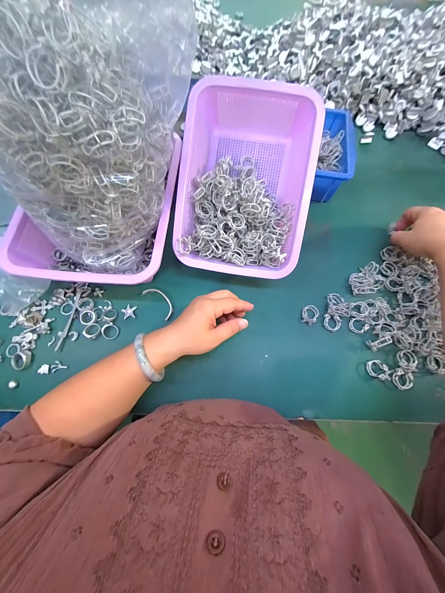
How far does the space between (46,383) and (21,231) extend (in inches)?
8.90

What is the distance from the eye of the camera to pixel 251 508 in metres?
0.170

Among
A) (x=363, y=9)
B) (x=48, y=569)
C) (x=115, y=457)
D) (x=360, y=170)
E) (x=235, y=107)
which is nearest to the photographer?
(x=48, y=569)

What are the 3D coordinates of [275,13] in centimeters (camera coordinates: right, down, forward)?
(22.0, -117.6, 90.3)

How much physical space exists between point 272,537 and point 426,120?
2.601ft

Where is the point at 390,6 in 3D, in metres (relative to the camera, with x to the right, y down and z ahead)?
(0.446, -0.772, 0.578)

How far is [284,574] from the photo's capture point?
139mm

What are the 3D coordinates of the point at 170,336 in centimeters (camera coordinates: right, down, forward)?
(-6.7, 5.1, 27.7)

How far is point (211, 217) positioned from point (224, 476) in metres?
0.333

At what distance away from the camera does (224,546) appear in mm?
152

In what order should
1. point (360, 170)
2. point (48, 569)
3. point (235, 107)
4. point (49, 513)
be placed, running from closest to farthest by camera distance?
1. point (48, 569)
2. point (49, 513)
3. point (235, 107)
4. point (360, 170)

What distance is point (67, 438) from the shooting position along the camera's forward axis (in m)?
0.235

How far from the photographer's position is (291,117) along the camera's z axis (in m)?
0.337

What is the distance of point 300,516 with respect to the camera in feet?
0.537

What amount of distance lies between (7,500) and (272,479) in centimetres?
21.1

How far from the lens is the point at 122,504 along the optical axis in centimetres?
16.3

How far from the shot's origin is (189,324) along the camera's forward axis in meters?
0.273

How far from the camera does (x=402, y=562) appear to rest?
5.38 inches

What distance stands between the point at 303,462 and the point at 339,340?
0.697 ft

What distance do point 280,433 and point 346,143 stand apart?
0.499 metres

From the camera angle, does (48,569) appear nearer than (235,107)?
Yes

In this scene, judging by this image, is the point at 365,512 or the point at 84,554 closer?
the point at 84,554

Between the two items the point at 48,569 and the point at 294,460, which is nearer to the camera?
the point at 48,569
